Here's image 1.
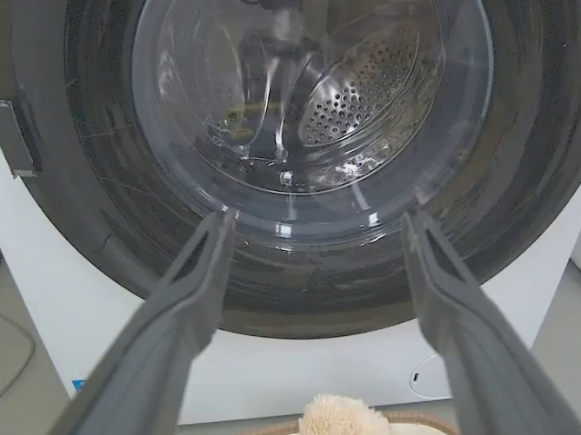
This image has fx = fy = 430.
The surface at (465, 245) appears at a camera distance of 40.2 centimetres.
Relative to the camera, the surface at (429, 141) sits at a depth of 41.3 centimetres.
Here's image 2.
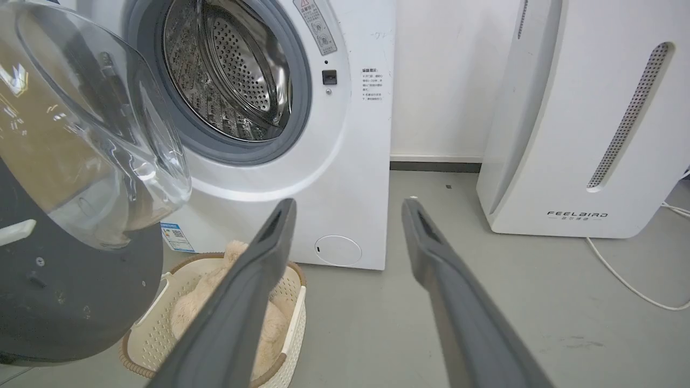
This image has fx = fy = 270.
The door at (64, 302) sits 18.5 centimetres from the camera.
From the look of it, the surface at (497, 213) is 70.8 centimetres from the camera.
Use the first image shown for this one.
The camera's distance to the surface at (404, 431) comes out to 46.7 centimetres.
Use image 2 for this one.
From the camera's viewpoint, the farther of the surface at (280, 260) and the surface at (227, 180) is the surface at (227, 180).
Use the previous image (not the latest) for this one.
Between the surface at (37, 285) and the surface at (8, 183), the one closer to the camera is the surface at (8, 183).
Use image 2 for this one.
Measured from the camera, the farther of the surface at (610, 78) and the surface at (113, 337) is the surface at (610, 78).
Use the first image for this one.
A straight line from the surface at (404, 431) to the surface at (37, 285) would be 42.1 centimetres long.
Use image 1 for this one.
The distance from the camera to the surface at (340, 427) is 42.8 centimetres.
